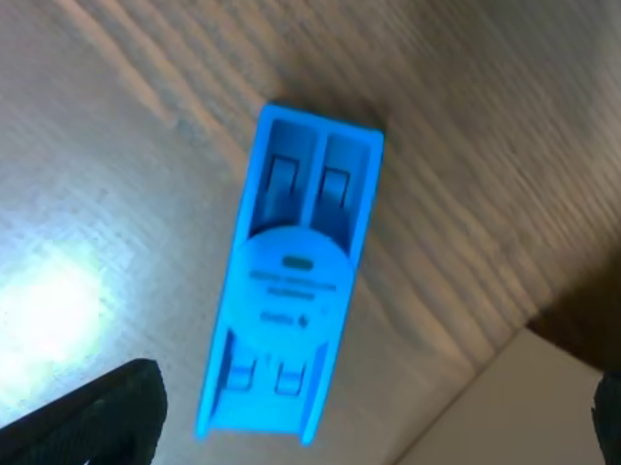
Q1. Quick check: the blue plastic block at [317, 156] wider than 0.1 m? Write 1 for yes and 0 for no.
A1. 0

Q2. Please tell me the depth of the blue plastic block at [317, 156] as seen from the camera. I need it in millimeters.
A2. Around 192 mm.

